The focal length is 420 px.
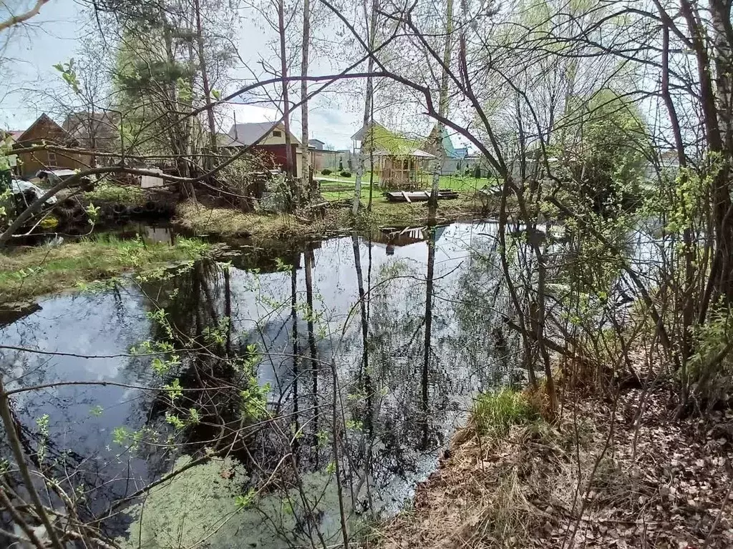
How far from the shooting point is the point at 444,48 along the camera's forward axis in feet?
13.0

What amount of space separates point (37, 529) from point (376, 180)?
2347cm

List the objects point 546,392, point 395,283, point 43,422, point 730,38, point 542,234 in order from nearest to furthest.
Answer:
point 730,38 < point 43,422 < point 546,392 < point 542,234 < point 395,283

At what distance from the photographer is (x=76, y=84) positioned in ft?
4.97

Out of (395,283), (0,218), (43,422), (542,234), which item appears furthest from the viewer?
(395,283)

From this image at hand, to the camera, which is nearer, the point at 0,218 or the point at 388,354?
the point at 0,218

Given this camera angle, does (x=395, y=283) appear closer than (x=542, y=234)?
No

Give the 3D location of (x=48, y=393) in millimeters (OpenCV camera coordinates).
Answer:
(-3689, 1382, 4836)

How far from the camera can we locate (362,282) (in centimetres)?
851

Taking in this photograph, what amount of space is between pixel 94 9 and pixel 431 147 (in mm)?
18609

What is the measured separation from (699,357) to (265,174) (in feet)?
45.0

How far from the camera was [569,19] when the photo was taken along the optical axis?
2.89 m

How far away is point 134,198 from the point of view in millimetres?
15602

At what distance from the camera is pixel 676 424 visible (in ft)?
9.55

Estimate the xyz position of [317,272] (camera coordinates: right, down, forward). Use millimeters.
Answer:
(-1088, -40, 9258)

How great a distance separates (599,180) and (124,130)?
4.91 meters

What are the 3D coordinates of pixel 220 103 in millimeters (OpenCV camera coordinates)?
(-473, -557, 1355)

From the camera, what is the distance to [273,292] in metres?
7.87

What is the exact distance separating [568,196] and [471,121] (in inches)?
117

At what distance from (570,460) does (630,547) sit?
0.80m

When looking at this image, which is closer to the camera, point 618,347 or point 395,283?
point 618,347

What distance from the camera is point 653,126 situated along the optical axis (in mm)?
3008

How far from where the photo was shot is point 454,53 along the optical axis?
3.06 m
